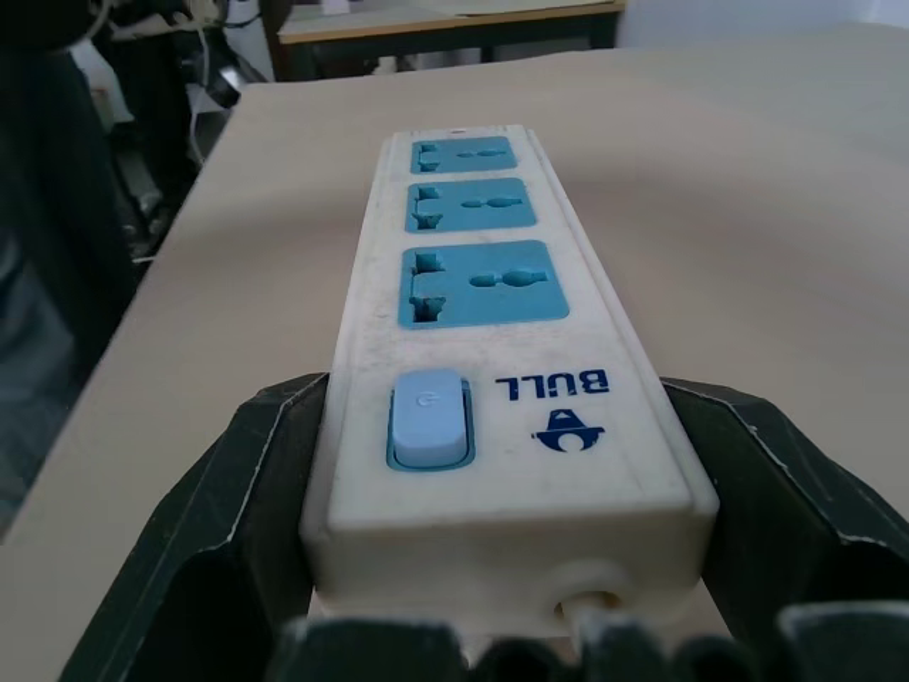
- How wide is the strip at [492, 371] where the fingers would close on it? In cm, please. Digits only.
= 5.8
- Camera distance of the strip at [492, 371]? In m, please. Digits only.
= 0.094
